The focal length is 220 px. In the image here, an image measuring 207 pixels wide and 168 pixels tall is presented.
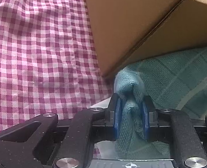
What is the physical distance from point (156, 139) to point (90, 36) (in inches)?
5.42

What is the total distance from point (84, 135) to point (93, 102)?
10.2 centimetres

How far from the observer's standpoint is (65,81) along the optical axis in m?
0.178

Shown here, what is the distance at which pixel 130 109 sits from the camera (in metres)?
0.133

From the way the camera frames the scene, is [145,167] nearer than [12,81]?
Yes

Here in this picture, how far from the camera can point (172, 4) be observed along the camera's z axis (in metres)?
0.111

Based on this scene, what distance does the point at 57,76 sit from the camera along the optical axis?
0.576 ft

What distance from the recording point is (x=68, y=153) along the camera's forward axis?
70mm

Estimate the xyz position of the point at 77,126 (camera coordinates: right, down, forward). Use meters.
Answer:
(-0.011, 0.017, 0.087)

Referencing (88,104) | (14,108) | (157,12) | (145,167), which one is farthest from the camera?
(88,104)

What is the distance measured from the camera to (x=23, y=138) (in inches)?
3.32

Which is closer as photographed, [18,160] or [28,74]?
[18,160]

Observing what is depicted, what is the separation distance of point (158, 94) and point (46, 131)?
97 mm

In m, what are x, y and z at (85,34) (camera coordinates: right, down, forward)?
(-0.018, -0.047, 0.206)

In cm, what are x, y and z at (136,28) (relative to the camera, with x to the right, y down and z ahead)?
(2.2, -3.7, 14.0)

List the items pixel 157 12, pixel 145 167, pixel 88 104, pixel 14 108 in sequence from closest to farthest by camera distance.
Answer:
pixel 145 167
pixel 157 12
pixel 14 108
pixel 88 104

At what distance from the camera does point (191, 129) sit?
80 millimetres

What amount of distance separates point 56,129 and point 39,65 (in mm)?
95

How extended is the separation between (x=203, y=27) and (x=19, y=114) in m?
0.147

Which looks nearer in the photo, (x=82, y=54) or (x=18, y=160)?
(x=18, y=160)

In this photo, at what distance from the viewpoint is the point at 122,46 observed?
158 mm

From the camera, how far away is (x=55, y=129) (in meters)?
0.091

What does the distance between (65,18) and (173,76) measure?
11.6cm
